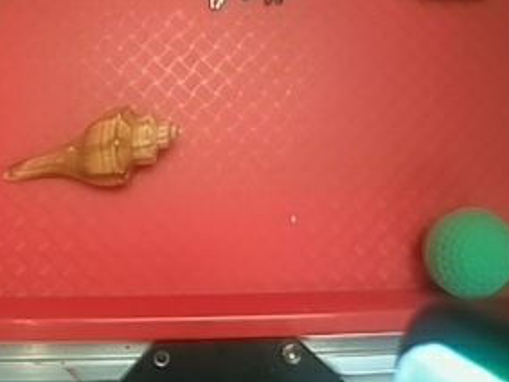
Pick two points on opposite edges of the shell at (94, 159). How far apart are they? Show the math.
Real span ≈ 2.5 cm
Opposite edges: (81, 135), (108, 186)
Apparent span = √((108 - 81)² + (186 - 135)²) = 58 px
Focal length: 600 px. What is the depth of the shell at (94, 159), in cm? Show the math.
Distance = focal length × real span / apparent span = 600 × 2.5 / 58 = 25.9 cm
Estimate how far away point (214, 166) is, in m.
0.28
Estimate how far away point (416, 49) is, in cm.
28.8
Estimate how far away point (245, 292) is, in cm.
27.9
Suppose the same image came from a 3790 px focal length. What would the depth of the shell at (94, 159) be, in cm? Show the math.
Distance = focal length × real span / apparent span = 3790 × 2.5 / 58 = 163.4 cm
